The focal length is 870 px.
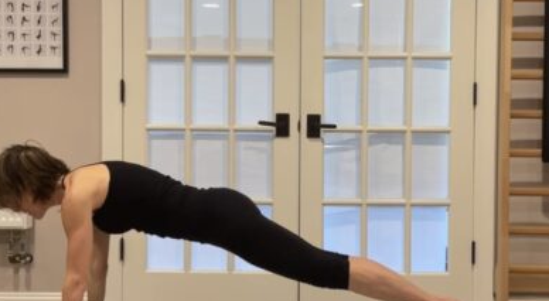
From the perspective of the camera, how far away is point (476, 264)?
4099mm

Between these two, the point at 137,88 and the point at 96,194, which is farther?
the point at 137,88

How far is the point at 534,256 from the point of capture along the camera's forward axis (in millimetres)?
4115

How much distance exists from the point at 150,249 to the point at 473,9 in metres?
1.91

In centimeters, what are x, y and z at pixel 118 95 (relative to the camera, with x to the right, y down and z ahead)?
(-74, -26, 416)

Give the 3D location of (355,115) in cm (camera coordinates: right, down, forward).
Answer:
(39, -17, 412)

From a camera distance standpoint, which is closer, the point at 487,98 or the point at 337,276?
the point at 337,276

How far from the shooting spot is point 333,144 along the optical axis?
4125 mm

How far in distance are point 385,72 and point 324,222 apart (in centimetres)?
77

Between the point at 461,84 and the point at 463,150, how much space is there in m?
0.31

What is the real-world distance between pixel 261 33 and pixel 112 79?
74 centimetres

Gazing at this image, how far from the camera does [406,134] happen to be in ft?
13.4

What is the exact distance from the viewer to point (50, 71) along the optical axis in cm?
419

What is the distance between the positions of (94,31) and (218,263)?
125 centimetres

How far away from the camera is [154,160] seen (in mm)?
4191

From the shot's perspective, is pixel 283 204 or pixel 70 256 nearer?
pixel 70 256

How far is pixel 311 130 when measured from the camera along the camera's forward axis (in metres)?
4.11

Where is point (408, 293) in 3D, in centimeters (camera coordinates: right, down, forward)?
(45, 48, 290)

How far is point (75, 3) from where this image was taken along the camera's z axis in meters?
4.17

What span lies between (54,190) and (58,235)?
1.40m

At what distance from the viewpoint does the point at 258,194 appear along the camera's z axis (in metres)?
4.16
